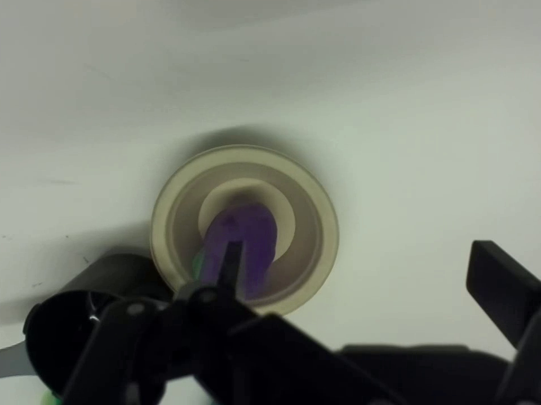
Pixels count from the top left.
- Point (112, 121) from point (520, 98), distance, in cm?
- 34.1 cm
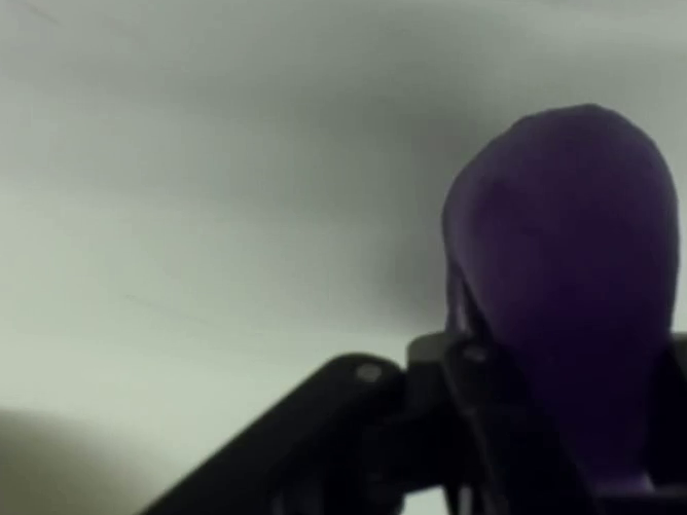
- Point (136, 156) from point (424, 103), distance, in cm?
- 7.8 cm
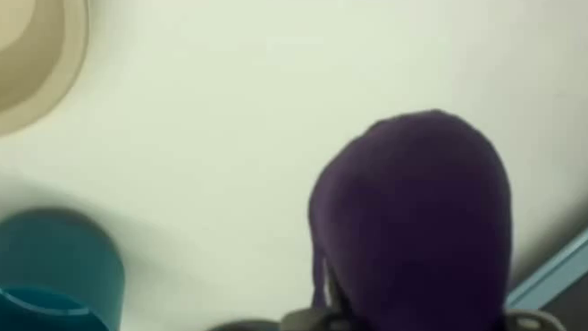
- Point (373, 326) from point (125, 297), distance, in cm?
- 39.7 cm
